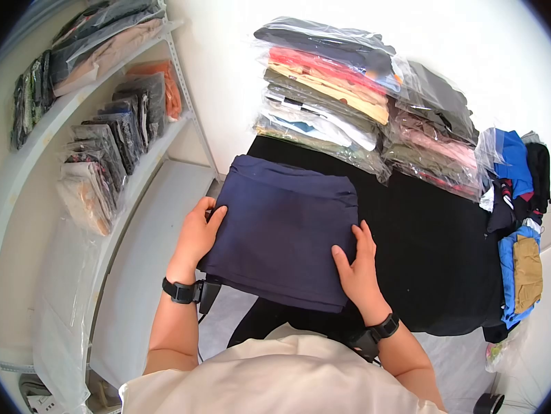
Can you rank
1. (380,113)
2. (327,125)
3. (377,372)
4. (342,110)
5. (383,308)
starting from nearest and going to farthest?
(377,372) < (383,308) < (380,113) < (342,110) < (327,125)

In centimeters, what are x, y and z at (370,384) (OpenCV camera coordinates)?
(12.3, 22.9, 18.1)

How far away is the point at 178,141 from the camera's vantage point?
1058 mm

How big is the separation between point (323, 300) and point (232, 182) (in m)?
0.272

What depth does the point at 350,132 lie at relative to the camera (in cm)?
45.8

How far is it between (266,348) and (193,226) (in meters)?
0.241

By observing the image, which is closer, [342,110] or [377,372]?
[377,372]

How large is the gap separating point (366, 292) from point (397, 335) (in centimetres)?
10.4

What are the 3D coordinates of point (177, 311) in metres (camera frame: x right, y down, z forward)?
(-0.165, 0.172, 0.294)

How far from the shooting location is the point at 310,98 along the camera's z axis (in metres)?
0.420

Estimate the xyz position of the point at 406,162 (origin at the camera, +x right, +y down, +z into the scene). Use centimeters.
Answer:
(33.8, -11.8, 46.6)

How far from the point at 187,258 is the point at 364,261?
29.9cm

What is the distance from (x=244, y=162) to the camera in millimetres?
383

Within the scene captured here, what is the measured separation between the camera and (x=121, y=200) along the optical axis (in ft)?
1.822

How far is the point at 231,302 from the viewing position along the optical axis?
3.284 ft

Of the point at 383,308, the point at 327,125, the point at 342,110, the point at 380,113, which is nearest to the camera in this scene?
the point at 383,308

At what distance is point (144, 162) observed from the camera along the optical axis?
674mm

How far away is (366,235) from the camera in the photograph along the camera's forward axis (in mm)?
367

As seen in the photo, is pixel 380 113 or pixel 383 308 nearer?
pixel 383 308

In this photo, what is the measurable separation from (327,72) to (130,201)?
2.279 ft

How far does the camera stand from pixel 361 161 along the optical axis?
1.576 ft

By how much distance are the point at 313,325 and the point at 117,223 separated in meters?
0.668

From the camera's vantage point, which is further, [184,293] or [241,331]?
[241,331]
